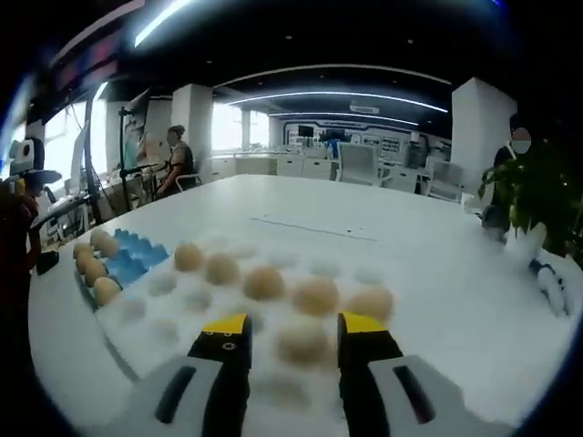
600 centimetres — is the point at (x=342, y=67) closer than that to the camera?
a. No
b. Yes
b. Yes
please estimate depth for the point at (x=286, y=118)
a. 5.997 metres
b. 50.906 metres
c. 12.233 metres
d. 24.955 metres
a. 5.997 metres
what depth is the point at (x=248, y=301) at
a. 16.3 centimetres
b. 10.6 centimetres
a. 16.3 centimetres
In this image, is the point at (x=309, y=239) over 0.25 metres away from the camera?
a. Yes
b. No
a. Yes
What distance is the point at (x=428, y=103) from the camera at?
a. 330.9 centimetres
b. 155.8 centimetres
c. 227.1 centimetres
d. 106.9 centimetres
a. 330.9 centimetres
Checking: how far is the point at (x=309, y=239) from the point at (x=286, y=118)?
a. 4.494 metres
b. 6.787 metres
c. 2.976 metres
b. 6.787 metres
